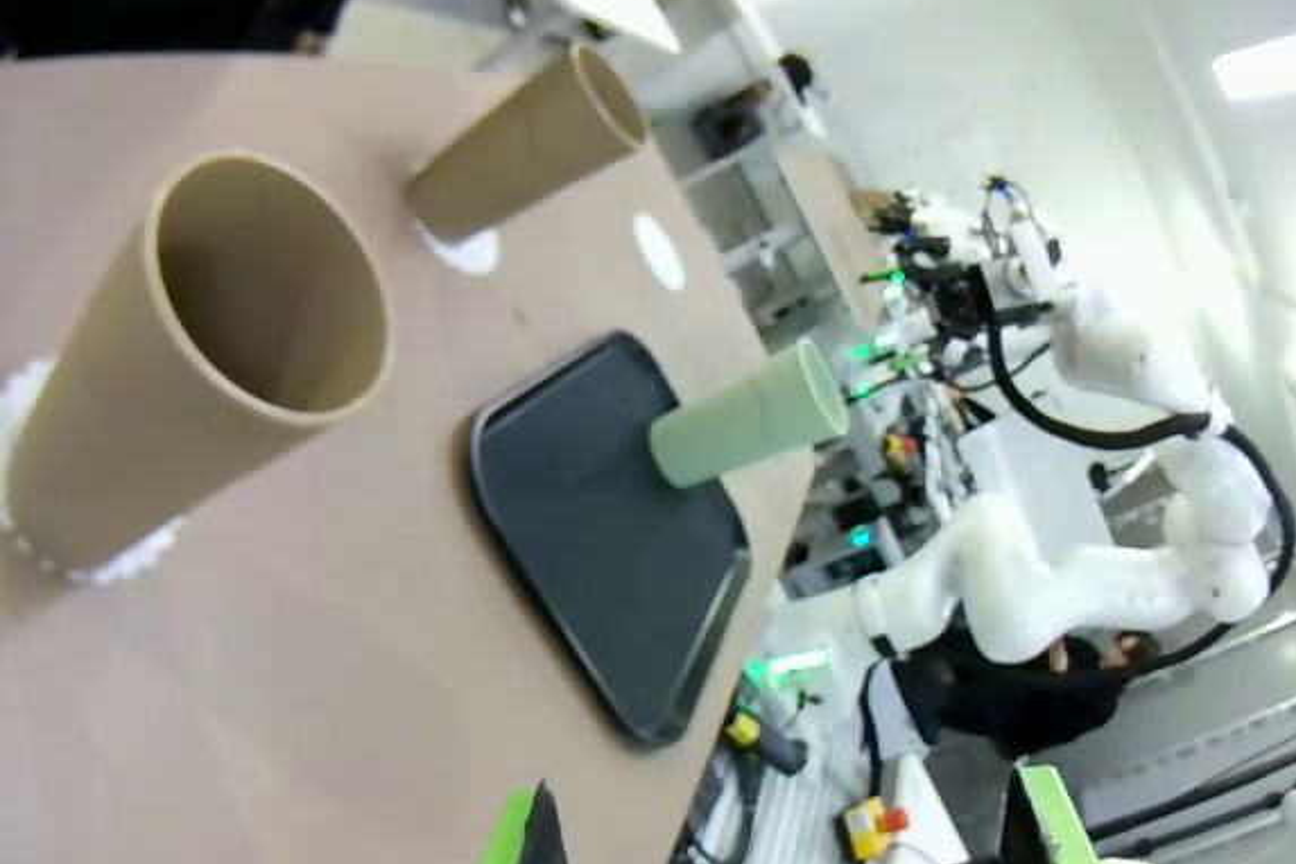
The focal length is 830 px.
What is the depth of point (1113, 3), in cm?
349.9
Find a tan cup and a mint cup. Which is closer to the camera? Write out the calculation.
Tan cup: pixel (234, 335), depth: about 24.7 cm
Mint cup: pixel (785, 405), depth: about 66.3 cm
Depths: 24.7 < 66.3
Closer: tan cup
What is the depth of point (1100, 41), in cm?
390.1
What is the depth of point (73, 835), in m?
0.209
